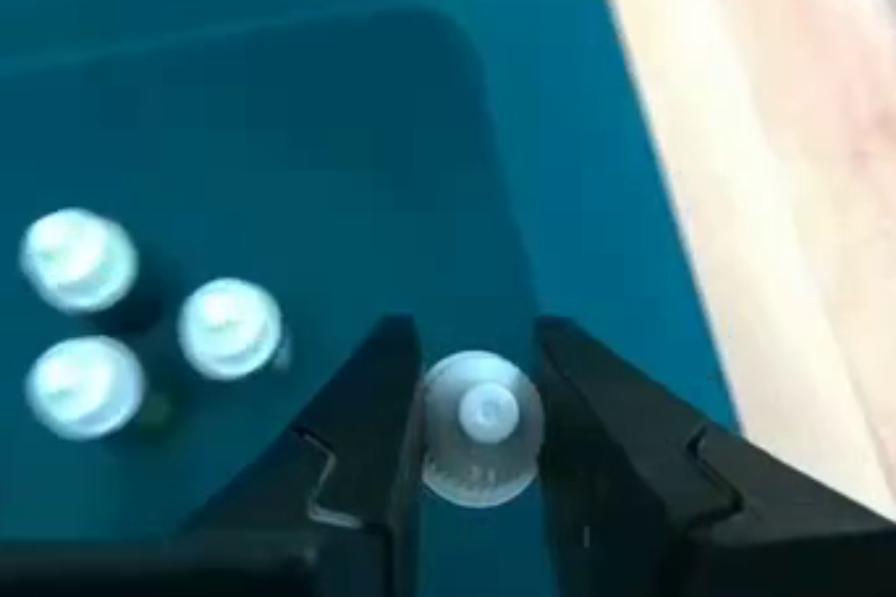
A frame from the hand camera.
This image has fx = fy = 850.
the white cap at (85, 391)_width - 1.9 cm
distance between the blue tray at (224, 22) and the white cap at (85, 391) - 10.5 cm
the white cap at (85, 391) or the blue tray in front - the white cap
